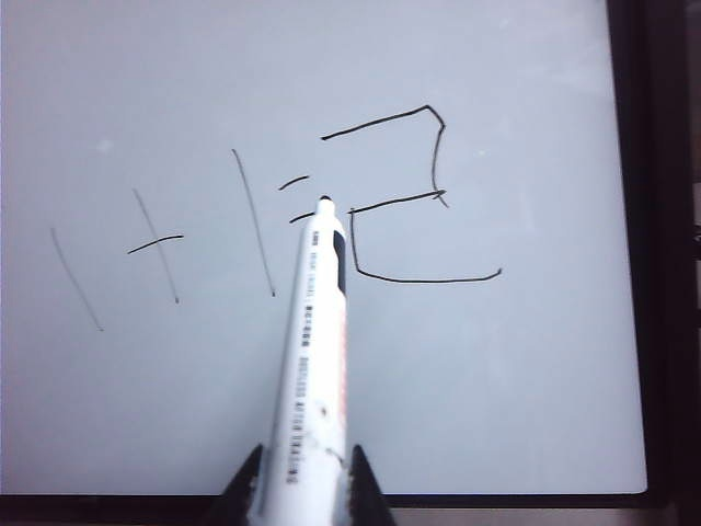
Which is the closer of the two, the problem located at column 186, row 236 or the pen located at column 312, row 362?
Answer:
Going with the pen.
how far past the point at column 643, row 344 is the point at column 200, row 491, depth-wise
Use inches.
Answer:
Close to 7.1 inches.
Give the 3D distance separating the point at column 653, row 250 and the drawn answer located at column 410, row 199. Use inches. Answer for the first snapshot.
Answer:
Around 6.5 inches, point to point.
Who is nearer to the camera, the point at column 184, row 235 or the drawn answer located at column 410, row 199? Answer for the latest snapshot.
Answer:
Closer: the drawn answer located at column 410, row 199
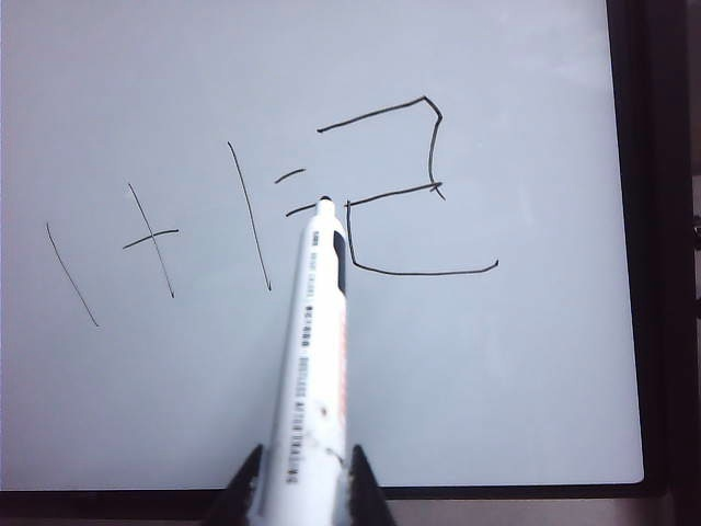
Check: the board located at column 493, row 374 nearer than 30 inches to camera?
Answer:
Yes
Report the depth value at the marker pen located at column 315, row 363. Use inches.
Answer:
Depth: 4.2 inches.
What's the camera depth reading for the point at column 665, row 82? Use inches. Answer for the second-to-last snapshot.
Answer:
Close to 11.3 inches.
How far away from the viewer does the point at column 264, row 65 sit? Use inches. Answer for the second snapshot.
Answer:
Its depth is about 13.7 inches.
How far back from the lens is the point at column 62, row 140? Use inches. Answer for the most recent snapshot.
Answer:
It's about 16.0 inches away.
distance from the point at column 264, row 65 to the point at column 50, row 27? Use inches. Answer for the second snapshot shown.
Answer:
Looks like 6.7 inches.
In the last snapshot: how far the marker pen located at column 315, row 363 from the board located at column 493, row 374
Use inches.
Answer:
13.1 inches or so.
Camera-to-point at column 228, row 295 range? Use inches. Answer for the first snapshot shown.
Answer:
17.1 inches.
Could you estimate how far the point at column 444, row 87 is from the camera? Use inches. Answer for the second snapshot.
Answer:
12.9 inches from the camera.
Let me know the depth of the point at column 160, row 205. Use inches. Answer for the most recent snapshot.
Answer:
16.2 inches, roughly.
